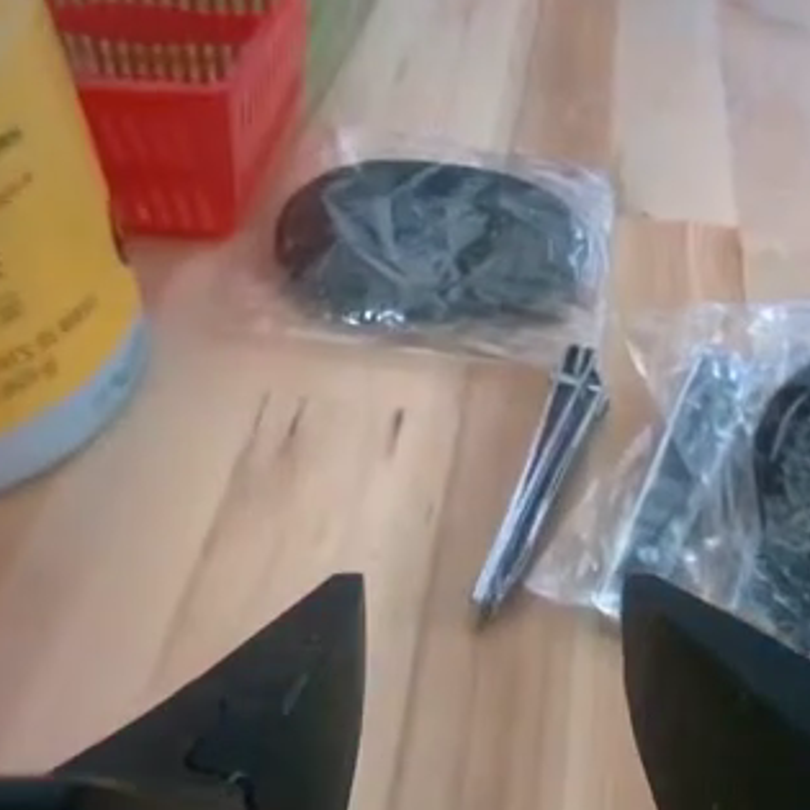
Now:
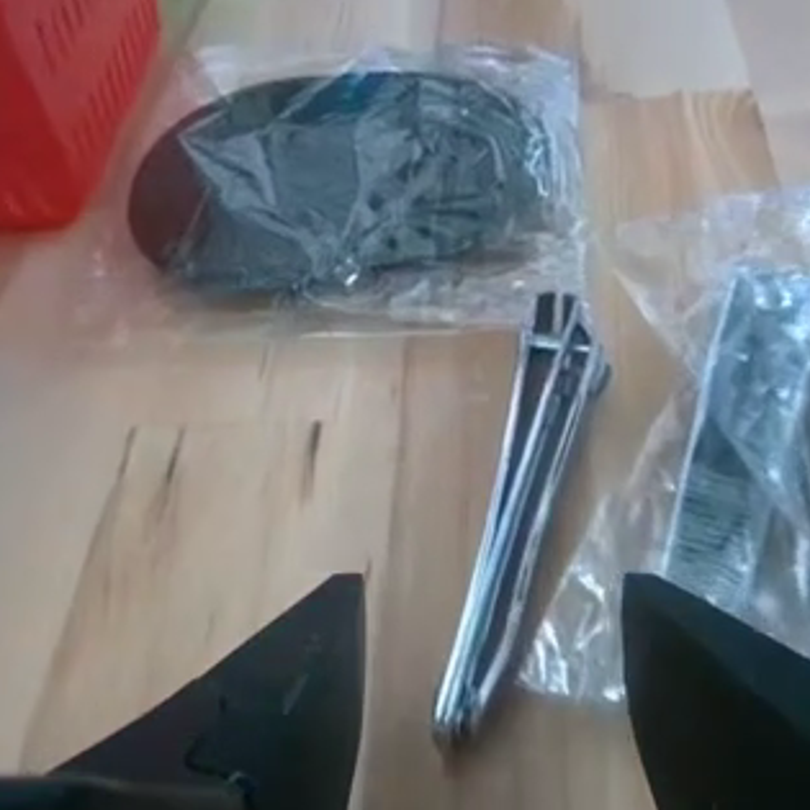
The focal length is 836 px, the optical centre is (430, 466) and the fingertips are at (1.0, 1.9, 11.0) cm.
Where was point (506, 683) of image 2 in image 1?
[519, 585]
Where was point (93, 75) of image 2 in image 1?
[259, 134]
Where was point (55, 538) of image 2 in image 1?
[210, 458]
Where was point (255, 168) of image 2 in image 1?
[377, 227]
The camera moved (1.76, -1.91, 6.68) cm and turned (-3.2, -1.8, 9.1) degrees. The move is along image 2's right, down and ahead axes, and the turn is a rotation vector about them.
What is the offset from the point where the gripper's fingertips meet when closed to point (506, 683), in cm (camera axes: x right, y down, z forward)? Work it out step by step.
Match in image 1: (519, 585)
Lens distortion: small
Corrected for the turn = (519, 585) rotated by (3.2, 1.8, -9.1) degrees = (559, 521)
Parallax in y = 521 - 683 = -162 px
Pixels from centre = 521 - 466 = 55 px
Depth = (focal length * move down - pixels from centre * move ahead) / parallax = (836 * (-1.91) - 55 * 6.68) / (-162) = (-1596.76 - 367.4) / (-162) = -1964.16 / (-162) = 12.1 cm
Right of the camera = (x - centre x) * depth / focal length = (506 - 430) * 12.1 / 836 = 1.1 cm
Down from the camera = (y - centre y) * depth / focal length = (683 - 466) * 12.1 / 836 = 3.1 cm
Offset = (right, down, depth) - fingertips = (1.1, 3.1, 12.1) - (1.0, 1.9, 11.0) = (0.1, 1.2, 1.1) cm
Between the fingers? maybe
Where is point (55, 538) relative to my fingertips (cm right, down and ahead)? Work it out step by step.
Match in image 1: (210, 458)
Lens distortion: small
Corrected for the turn = (210, 458) rotated by (3.2, 1.8, -9.1) degrees = (235, 444)
Parallax in x = 235 - 55 = 180 px
Pixels from centre = 235 - 430 = -195 px
Depth = (focal length * move right - pixels from centre * move ahead) / parallax = (836 * 1.76 - (-195) * 6.68) / 180 = (1471.36 - (-1302.6)) / 180 = 2773.96 / 180 = 15.4 cm
Right of the camera = (x - centre x) * depth / focal length = (55 - 430) * 15.4 / 836 = -6.9 cm
Down from the camera = (y - centre y) * depth / focal length = (538 - 466) * 15.4 / 836 = 1.3 cm
Offset = (right, down, depth) - fingertips = (-6.9, 1.3, 15.4) - (1.0, 1.9, 11.0) = (-7.9, -0.6, 4.4) cm
Between the fingers? no
